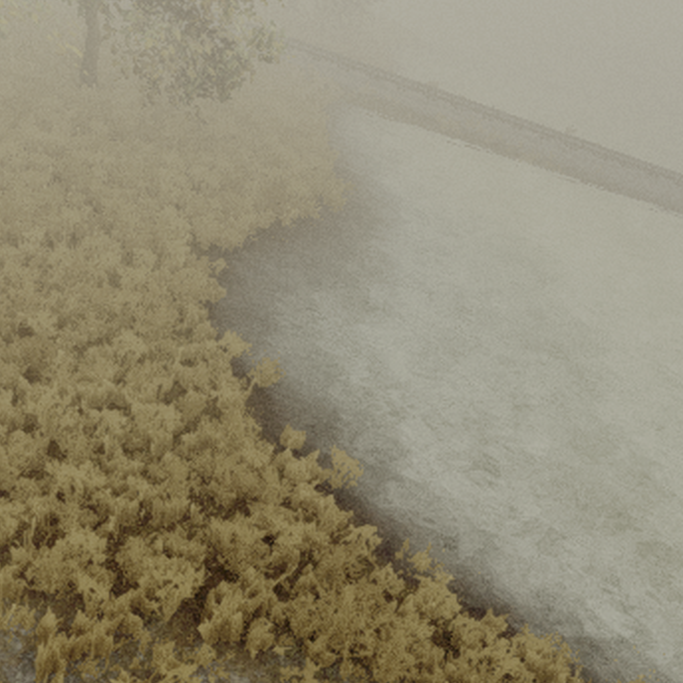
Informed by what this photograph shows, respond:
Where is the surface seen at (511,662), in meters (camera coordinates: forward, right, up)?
(6.35, 1.75, -3.33)

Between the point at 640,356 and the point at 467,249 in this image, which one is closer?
the point at 640,356

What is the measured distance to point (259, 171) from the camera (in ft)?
55.9

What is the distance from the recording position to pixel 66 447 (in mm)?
7358

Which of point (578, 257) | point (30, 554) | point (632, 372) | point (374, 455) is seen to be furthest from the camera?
point (578, 257)

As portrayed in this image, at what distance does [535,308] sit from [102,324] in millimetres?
11120

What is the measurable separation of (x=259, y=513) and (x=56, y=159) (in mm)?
10916

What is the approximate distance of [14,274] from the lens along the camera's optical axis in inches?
373

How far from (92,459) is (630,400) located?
11.5 m

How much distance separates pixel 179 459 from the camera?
304 inches

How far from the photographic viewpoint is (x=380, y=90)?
98.5 feet

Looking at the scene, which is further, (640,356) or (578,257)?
(578,257)

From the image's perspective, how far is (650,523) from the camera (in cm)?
1072

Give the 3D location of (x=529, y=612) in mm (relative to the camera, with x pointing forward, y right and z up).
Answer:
(7915, 2379, -3471)

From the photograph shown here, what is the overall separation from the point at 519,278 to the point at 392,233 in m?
3.74

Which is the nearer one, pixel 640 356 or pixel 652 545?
pixel 652 545

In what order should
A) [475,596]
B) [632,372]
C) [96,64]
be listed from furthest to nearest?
1. [96,64]
2. [632,372]
3. [475,596]

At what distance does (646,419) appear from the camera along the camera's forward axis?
542 inches

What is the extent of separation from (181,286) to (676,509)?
955 centimetres

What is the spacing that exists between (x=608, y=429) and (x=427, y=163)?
48.6 feet

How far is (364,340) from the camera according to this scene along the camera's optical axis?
12.5 meters

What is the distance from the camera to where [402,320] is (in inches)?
537
